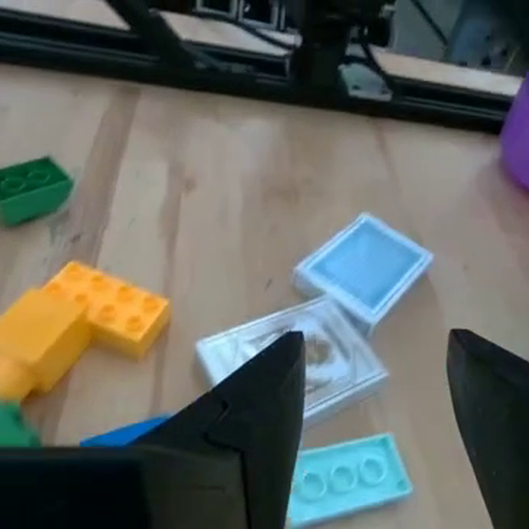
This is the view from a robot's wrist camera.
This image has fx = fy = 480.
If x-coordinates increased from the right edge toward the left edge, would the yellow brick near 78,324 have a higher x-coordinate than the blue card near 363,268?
Yes

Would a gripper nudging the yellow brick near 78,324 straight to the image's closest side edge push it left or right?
Left

